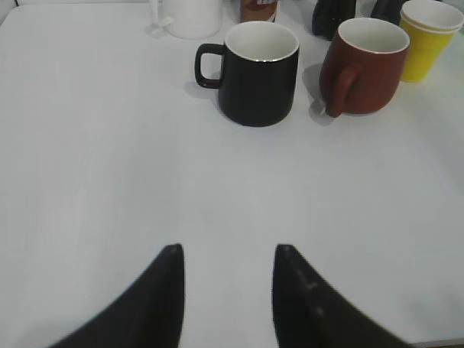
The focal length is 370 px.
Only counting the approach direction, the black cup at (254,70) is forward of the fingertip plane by 29.7cm.
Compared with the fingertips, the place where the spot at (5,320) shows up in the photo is lower.
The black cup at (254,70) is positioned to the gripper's right.
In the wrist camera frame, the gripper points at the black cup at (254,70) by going up.
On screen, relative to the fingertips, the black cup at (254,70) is higher.
